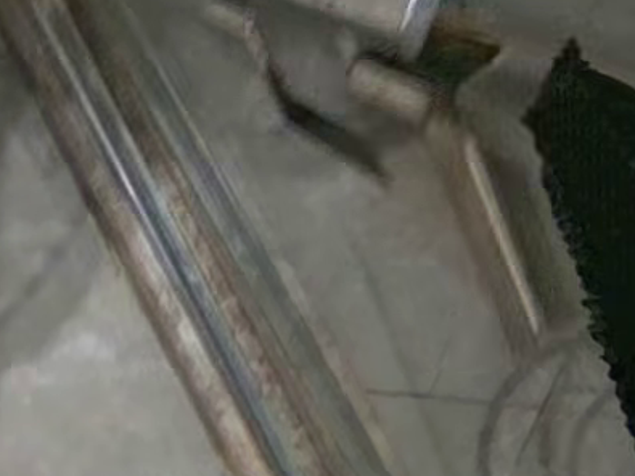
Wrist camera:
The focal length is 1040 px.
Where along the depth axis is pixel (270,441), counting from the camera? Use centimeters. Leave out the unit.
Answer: 54.8
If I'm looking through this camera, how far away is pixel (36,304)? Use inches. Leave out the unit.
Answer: 18.9
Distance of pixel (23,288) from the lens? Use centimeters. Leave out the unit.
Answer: 47.4
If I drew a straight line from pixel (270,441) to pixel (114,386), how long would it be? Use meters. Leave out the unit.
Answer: 0.087
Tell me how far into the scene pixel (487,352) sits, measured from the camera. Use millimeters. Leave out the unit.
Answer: 594
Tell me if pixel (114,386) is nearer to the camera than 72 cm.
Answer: yes
